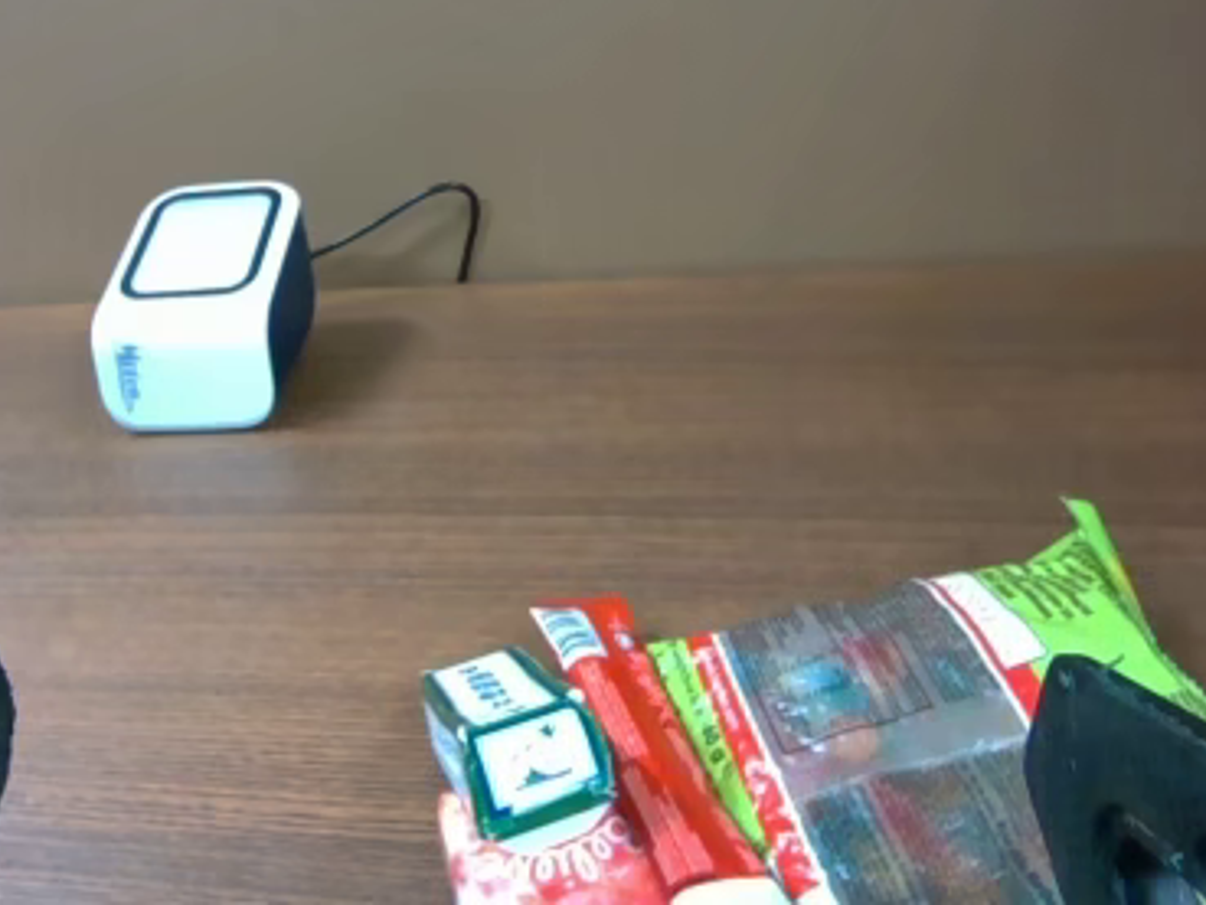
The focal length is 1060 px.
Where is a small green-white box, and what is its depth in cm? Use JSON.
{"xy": [518, 740], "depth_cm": 27.4}
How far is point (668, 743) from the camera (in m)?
0.29
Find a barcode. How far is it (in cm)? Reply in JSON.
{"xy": [570, 632], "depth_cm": 33.0}
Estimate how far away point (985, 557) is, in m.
0.38
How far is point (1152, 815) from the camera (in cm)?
7.7
